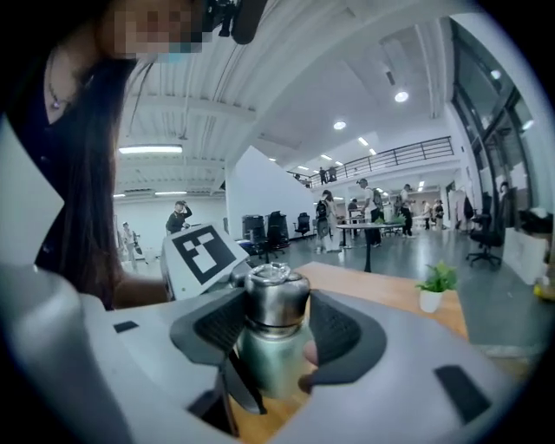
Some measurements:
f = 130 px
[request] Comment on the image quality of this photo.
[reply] The view has strong fisheye distortion with dark rounded corners, and it looks somewhat soft.
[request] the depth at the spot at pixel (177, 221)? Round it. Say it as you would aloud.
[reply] one hundred eighty-eight centimetres
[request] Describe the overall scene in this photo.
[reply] A gripper with dark jaws is closed around a container with a shiny metal top, above a wooden table that also holds a small potted plant. A person with long dark hair stands close by on the left. Behind them is a large, white-walled indoor space with office chairs, tables, several people and an upper level with a railing.
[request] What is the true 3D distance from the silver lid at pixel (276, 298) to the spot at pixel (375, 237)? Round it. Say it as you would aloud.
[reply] three hundred eighty-three centimetres
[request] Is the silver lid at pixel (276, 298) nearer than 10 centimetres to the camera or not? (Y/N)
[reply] Y
